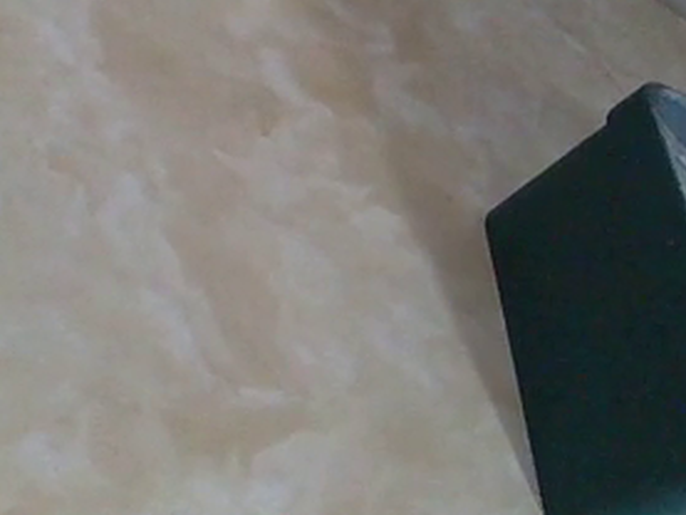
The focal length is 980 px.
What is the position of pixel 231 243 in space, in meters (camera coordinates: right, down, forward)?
(-0.033, -0.004, 0.285)

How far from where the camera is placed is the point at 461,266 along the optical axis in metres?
0.341

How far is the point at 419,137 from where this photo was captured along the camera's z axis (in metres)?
0.365

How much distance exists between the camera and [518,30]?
0.448 m

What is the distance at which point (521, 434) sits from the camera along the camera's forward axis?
0.317 m

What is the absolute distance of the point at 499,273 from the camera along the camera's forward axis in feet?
1.144

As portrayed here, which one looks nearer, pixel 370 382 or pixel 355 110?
pixel 370 382

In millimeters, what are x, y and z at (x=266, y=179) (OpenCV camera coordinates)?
(-24, -25, 307)

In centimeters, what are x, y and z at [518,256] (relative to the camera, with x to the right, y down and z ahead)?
(5.8, -0.1, 34.2)

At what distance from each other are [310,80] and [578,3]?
0.687 feet

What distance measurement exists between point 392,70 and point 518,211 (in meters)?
0.075

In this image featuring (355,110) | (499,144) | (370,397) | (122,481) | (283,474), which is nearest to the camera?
(122,481)

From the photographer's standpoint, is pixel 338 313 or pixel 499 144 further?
pixel 499 144

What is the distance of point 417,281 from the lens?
0.325 m

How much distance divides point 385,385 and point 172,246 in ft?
0.247

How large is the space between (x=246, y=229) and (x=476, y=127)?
134 mm

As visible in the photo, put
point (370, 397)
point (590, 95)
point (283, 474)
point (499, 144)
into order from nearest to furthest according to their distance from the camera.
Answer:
point (283, 474) < point (370, 397) < point (499, 144) < point (590, 95)

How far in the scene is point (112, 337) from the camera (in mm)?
246

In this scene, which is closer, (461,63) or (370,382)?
(370,382)

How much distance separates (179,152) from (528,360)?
130 mm

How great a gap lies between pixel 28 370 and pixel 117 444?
0.028 metres

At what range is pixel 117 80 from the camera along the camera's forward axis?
29.0cm

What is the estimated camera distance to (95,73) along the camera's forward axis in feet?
0.940
